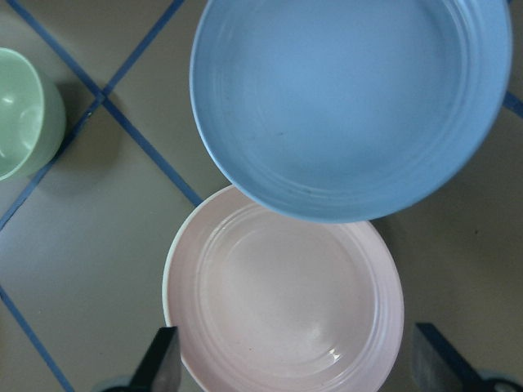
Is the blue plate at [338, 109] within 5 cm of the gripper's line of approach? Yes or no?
No

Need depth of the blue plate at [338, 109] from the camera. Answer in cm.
25.1 cm

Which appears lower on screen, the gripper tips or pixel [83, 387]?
Pixel [83, 387]

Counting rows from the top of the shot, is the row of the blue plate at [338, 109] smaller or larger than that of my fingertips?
Smaller

